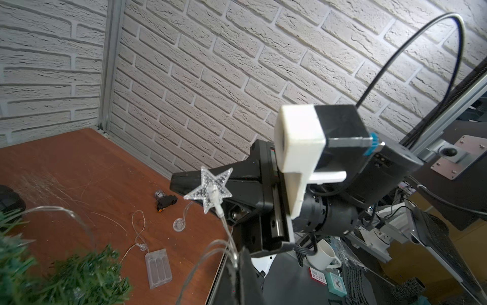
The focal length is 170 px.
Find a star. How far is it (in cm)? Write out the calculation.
Position in the image: (207, 194)
Edge pixels: (201, 180), (229, 197)
Span in pixels = √((229 - 201)² + (197 - 180)²) = 33 px
True span ≈ 2.5 cm
Depth = focal length · true span / span in pixels = 170 · 2.5 / 33 = 12.9 cm
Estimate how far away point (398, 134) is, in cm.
52.0
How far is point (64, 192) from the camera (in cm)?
47.6
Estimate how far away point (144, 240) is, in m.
0.483
